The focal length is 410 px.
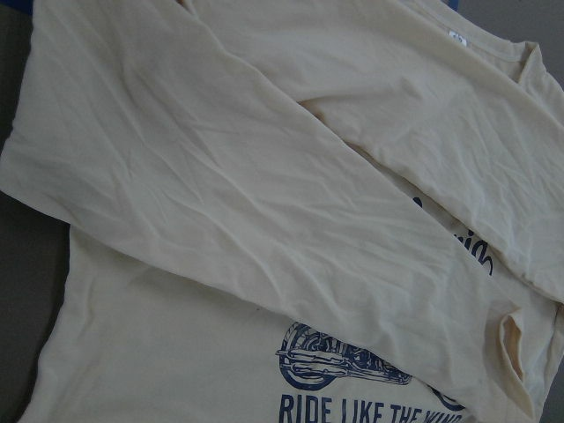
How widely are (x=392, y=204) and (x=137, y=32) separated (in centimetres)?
19.1

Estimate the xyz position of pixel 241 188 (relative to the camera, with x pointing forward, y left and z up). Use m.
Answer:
(0.237, 0.023, 0.015)

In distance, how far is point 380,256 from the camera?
28.0cm

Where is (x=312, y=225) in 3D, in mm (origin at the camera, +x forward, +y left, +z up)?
(257, -19, -7)

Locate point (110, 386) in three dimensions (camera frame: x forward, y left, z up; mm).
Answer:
(206, 87, -87)

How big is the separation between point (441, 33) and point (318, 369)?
25.2 centimetres

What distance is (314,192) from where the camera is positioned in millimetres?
258

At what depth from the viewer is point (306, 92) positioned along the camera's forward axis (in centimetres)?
25.2

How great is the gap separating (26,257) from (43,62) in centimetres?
9.2

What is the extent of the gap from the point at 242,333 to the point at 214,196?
0.267 feet

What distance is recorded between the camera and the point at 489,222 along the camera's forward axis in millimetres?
324

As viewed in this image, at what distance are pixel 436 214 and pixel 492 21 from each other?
6.94 inches

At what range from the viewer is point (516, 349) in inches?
12.78

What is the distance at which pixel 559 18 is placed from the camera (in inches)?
15.17

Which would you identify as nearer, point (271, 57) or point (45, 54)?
point (45, 54)

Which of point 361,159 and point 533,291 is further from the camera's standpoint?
point 533,291

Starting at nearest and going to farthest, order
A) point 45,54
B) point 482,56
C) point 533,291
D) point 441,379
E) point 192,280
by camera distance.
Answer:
point 45,54, point 192,280, point 441,379, point 482,56, point 533,291

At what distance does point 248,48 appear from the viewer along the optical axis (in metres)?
0.238

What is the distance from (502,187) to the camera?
1.114 ft

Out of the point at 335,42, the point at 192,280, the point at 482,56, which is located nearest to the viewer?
the point at 192,280

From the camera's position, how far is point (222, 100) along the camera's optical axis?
9.04 inches

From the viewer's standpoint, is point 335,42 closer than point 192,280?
No

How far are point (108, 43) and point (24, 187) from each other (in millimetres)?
82
